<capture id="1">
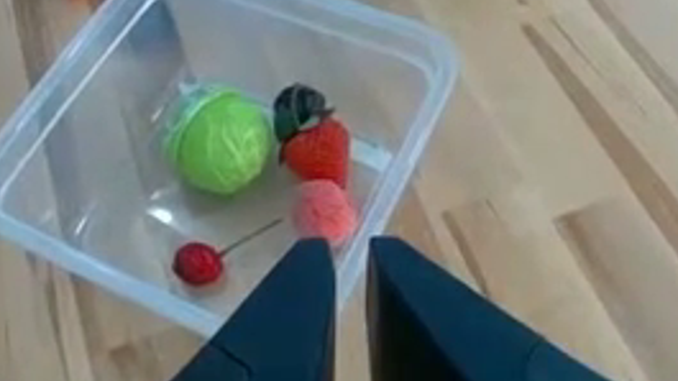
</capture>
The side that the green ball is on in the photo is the left.
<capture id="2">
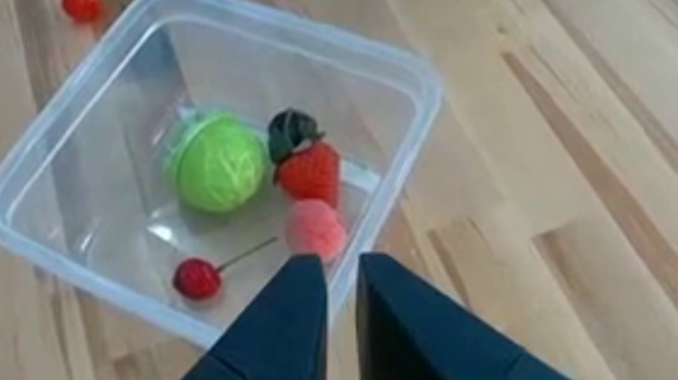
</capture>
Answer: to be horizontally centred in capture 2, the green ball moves right.
